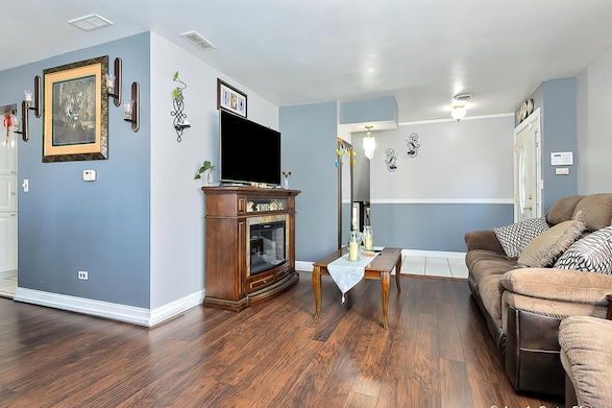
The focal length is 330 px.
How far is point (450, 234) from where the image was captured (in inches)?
223

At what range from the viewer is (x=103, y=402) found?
1653 millimetres

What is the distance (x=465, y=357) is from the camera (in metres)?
2.10

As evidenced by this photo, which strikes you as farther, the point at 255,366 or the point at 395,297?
the point at 395,297

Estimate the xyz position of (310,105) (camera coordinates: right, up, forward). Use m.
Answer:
(0.06, 1.42, 4.76)

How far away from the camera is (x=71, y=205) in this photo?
9.96ft

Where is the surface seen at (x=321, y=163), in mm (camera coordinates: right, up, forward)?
(223, 581, 4685)

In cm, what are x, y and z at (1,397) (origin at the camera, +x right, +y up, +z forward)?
(-157, -99, 169)

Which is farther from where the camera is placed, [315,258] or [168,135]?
[315,258]

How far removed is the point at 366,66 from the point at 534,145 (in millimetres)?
2625

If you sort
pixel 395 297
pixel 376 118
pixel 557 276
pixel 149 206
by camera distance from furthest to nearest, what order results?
pixel 376 118 → pixel 395 297 → pixel 149 206 → pixel 557 276

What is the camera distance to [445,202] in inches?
223

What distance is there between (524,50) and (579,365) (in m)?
2.98

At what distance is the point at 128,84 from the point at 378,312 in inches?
116

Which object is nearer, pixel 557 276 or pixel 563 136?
pixel 557 276

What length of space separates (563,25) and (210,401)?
3587 millimetres

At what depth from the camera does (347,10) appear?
7.69 ft

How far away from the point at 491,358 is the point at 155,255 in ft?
8.49

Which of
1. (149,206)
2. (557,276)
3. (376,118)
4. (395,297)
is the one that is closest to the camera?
(557,276)

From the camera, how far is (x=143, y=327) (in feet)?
8.75

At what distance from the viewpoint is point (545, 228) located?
119 inches

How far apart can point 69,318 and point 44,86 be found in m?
2.20

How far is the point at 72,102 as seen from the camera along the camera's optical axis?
3.01 metres
